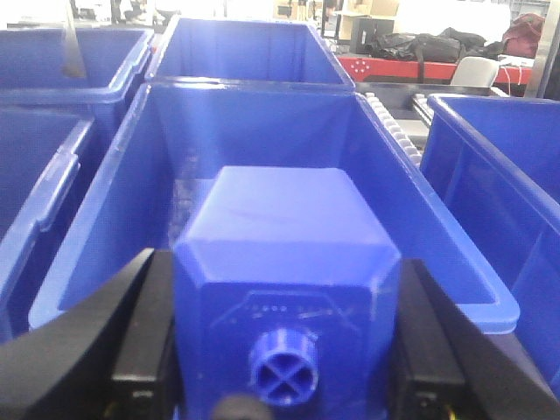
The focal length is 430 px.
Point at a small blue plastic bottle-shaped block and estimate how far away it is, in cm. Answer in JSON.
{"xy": [286, 260], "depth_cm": 7.8}
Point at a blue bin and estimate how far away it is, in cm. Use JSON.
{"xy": [224, 52], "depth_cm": 107.7}
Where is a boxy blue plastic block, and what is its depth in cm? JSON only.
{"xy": [493, 155], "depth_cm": 54.5}
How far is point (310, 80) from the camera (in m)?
1.00
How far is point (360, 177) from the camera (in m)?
0.64
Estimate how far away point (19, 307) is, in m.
0.36
